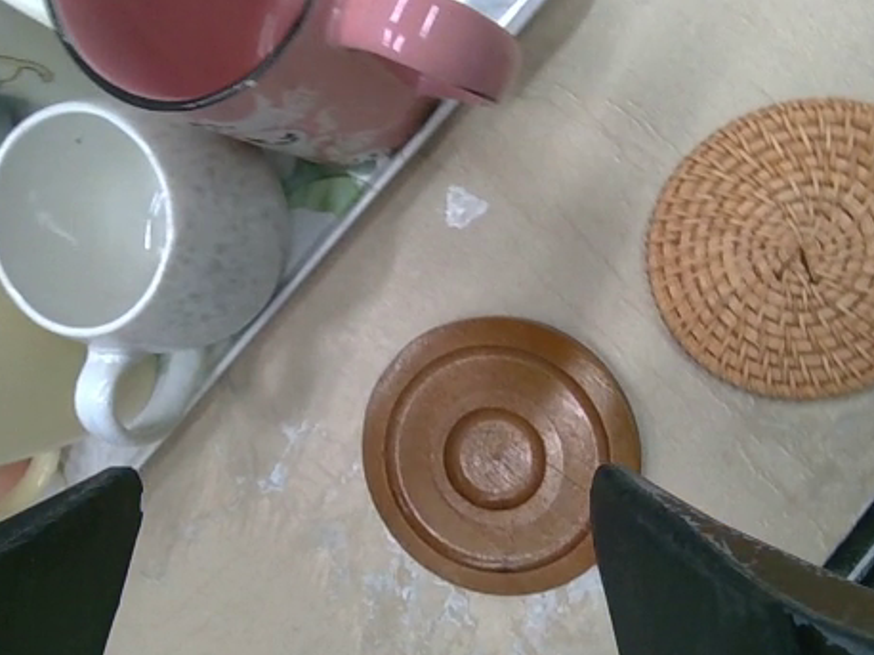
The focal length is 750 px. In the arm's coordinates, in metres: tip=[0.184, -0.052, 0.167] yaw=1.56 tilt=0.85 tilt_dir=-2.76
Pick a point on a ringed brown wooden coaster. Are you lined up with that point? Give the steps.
Ringed brown wooden coaster: at (495, 417)
Spot straight below the gripper: (531, 405)
Offset right in the picture ≈ -0.014 m
Offset up in the picture ≈ -0.005 m
Picture right, in the arm's axes = (cos(yaw), sin(yaw)) = (cos(1.56), sin(1.56)) = (0.011, 1.000)
Picture up, in the arm's axes = (-sin(yaw), cos(yaw)) = (-1.000, 0.011)
Move = offset right × picture right + offset up × picture up = -0.014 × (0.011, 1.000) + (-0.005) × (-1.000, 0.011) = (0.005, -0.014) m
Goal = tip + move = (0.184, -0.052) + (0.005, -0.014) = (0.189, -0.066) m
Length of the move = √(0.005² + (-0.014)²) = 0.015 m
Lined up (within 0.02 m)? 0.015 < 0.02, so yes
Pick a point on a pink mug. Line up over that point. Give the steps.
Pink mug: at (159, 16)
Spot straight below the gripper: (531, 405)
Offset right in the picture ≈ -0.099 m
Offset up in the picture ≈ 0.128 m
Picture right, in the arm's axes = (cos(yaw), sin(yaw)) = (cos(1.56), sin(1.56)) = (0.011, 1.000)
Picture up, in the arm's axes = (-sin(yaw), cos(yaw)) = (-1.000, 0.011)
Move = offset right × picture right + offset up × picture up = -0.099 × (0.011, 1.000) + 0.128 × (-1.000, 0.011) = (-0.129, -0.098) m
Goal = tip + move = (0.184, -0.052) + (-0.129, -0.098) = (0.055, -0.150) m
Length of the move = √((-0.129)² + (-0.098)²) = 0.162 m
Lined up before the move (within 0.02 m)? 0.162 ≥ 0.02, so no
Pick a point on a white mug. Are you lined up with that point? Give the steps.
White mug: at (138, 226)
Spot straight below the gripper: (531, 405)
Offset right in the picture ≈ -0.165 m
Offset up in the picture ≈ 0.072 m
Picture right, in the arm's axes = (cos(yaw), sin(yaw)) = (cos(1.56), sin(1.56)) = (0.011, 1.000)
Picture up, in the arm's axes = (-sin(yaw), cos(yaw)) = (-1.000, 0.011)
Move = offset right × picture right + offset up × picture up = -0.165 × (0.011, 1.000) + 0.072 × (-1.000, 0.011) = (-0.074, -0.164) m
Goal = tip + move = (0.184, -0.052) + (-0.074, -0.164) = (0.110, -0.216) m
Length of the move = √((-0.074)² + (-0.164)²) = 0.180 m
Lined up (within 0.02 m)? 0.180 ≥ 0.02, so no
